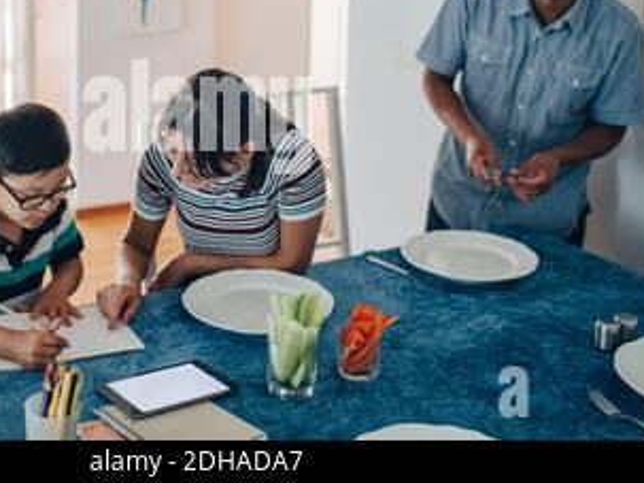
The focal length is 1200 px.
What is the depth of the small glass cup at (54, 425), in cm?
156.5
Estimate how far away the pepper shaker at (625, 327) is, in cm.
202.3
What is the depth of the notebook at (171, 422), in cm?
166.8
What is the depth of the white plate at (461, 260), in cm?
240.0
